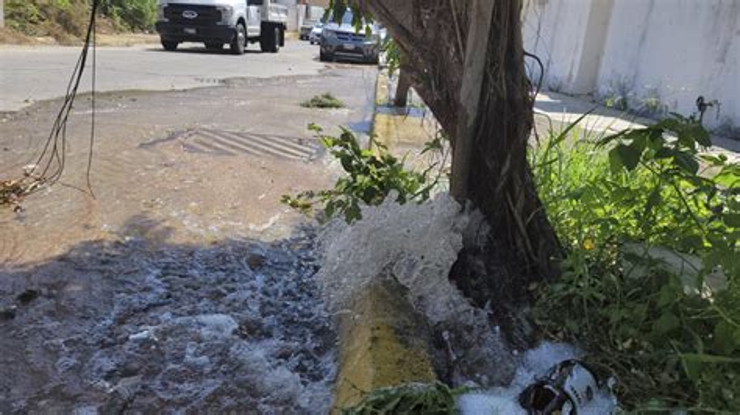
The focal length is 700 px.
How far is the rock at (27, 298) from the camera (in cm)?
298.0
